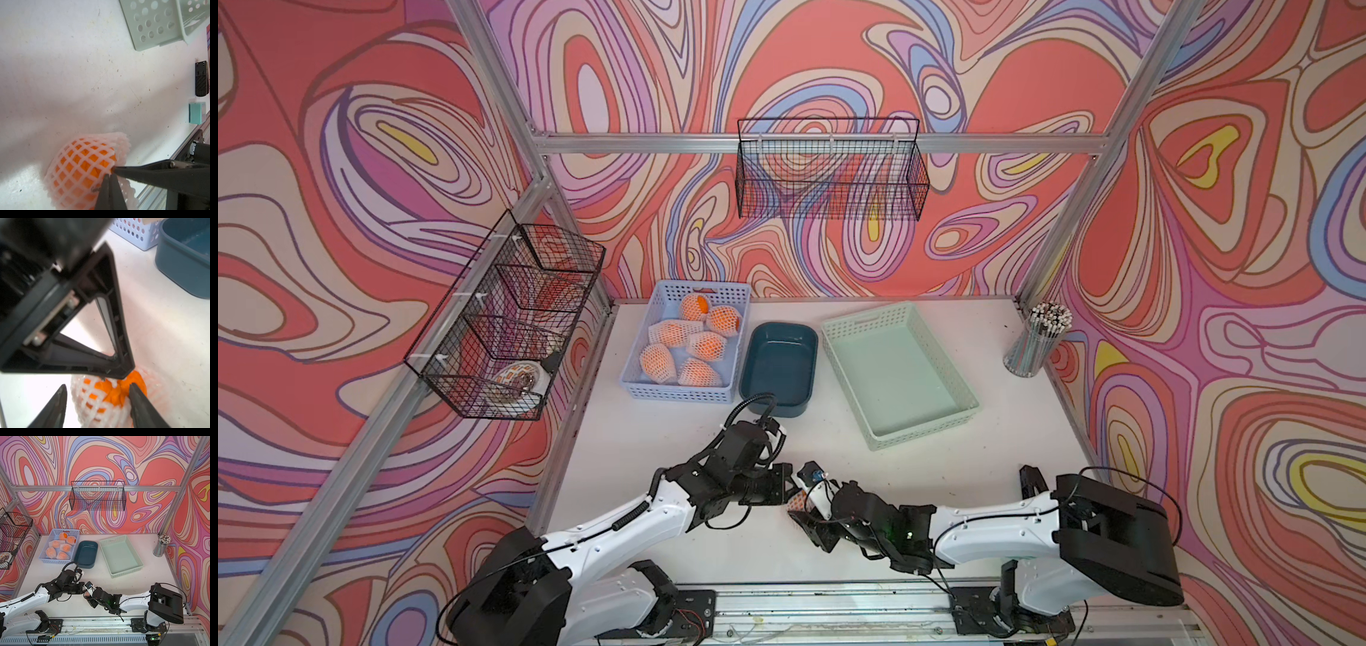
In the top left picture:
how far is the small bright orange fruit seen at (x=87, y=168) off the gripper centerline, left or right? 1.8 centimeters to the left
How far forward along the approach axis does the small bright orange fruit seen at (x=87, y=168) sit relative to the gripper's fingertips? 1.2 centimeters
